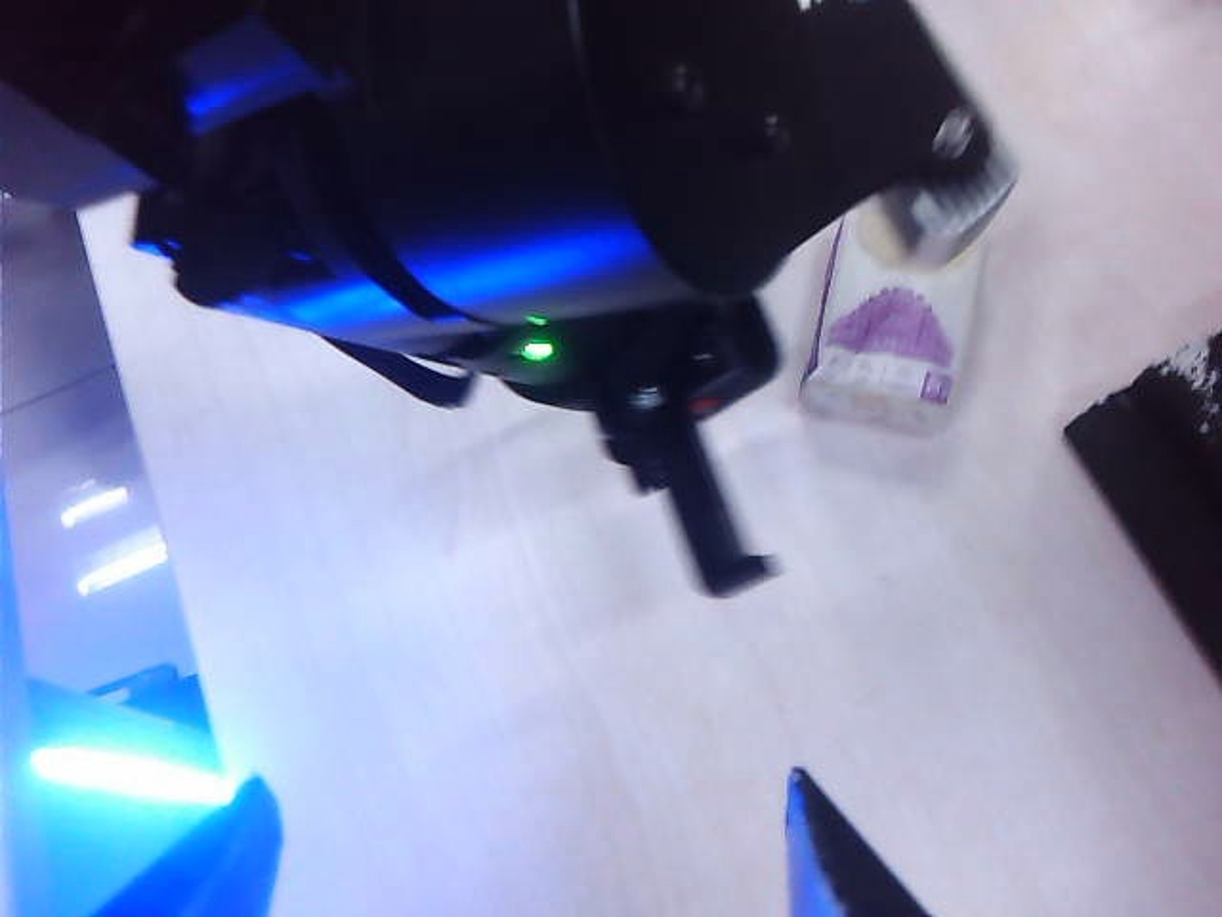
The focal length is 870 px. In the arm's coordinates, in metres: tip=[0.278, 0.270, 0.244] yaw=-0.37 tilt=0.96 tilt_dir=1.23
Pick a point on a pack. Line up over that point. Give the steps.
Pack: at (894, 342)
Spot straight below the gripper: (622, 824)
Offset right in the image: about 0.094 m
Offset up in the image: about 0.159 m
Image right, in the arm's axes = (cos(yaw), sin(yaw)) = (cos(-0.37), sin(-0.37)) = (0.932, -0.362)
Image up, in the arm's axes = (-sin(yaw), cos(yaw)) = (0.362, 0.932)
Move = offset right * image right + offset up * image up = 0.094 * (0.932, -0.362) + 0.159 * (0.362, 0.932) = (0.145, 0.114) m
New position = tip + move = (0.278, 0.270) + (0.145, 0.114) = (0.423, 0.384) m
Distance to move = sqrt(0.145^2 + 0.114^2) = 0.184 m
Lined up before the move (within 0.02 m)? 0.184 >= 0.02, so no
